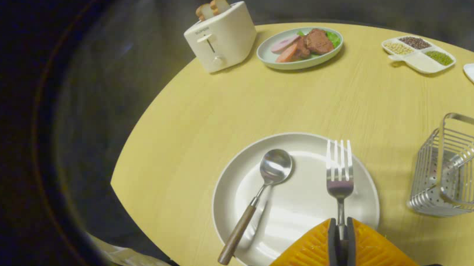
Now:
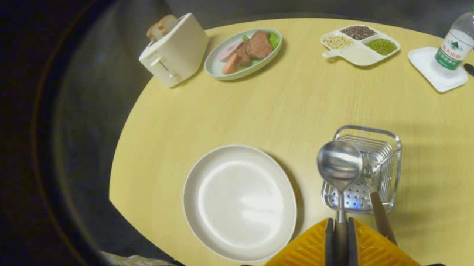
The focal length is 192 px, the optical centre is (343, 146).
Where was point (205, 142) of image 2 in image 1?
[251, 131]
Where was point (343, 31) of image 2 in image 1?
[401, 40]
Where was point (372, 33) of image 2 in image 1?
[428, 45]
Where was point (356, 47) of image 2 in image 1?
[417, 55]
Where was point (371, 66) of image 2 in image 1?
[434, 74]
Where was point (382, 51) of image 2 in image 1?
[442, 61]
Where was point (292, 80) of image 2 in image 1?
[357, 78]
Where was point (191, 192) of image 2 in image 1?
[227, 185]
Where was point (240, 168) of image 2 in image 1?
[298, 161]
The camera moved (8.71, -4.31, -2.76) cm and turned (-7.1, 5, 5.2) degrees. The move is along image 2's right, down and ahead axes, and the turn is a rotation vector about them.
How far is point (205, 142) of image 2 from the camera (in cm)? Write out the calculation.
Same point in image 1: (251, 131)
Lens distortion: too large to triangulate
Depth by eye ≈ 31.8 cm
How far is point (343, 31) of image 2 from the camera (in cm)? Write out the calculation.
Same point in image 1: (401, 40)
Lens distortion: too large to triangulate
Depth by eye ≈ 41.9 cm
